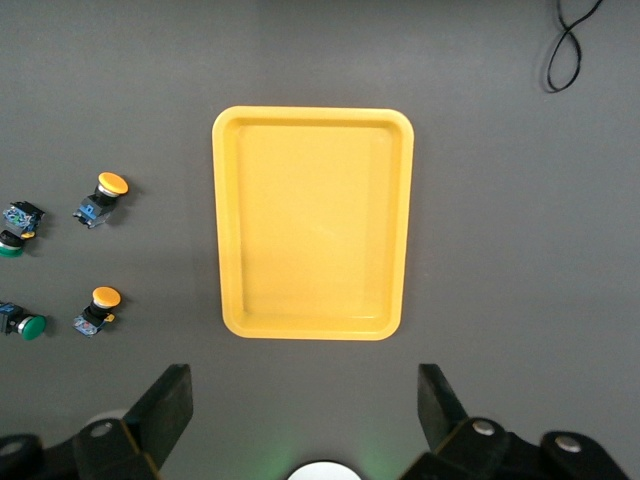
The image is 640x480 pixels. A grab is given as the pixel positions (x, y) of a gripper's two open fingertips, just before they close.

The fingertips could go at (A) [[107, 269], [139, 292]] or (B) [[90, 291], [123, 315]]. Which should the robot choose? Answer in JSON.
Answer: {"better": "B", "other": "misses"}

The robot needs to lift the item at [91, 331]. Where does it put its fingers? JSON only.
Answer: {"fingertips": [[82, 296], [124, 318]]}

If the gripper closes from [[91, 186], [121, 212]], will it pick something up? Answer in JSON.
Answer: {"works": true}

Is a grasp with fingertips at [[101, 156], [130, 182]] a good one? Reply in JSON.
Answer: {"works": false, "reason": "slips"}

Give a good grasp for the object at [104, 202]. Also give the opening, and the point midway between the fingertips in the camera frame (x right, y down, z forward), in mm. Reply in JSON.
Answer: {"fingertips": [[92, 186], [120, 212]], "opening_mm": 52, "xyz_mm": [-313, -60, 556]}

